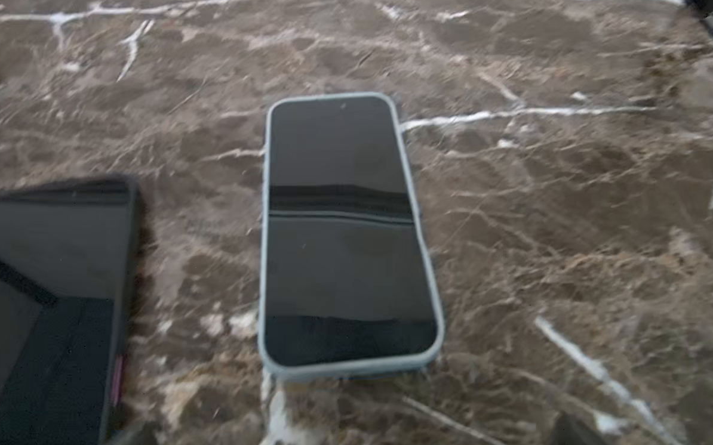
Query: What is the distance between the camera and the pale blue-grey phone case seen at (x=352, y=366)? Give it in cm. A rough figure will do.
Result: Approximately 15 cm.
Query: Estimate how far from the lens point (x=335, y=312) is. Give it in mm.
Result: It's 163 mm away.
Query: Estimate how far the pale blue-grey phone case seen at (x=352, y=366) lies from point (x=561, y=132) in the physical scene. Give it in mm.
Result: It's about 183 mm.
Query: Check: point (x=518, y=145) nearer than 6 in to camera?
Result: Nope
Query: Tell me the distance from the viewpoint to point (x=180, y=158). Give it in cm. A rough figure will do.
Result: Depth: 22 cm.
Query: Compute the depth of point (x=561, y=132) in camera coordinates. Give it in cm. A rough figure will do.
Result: 24 cm or so.
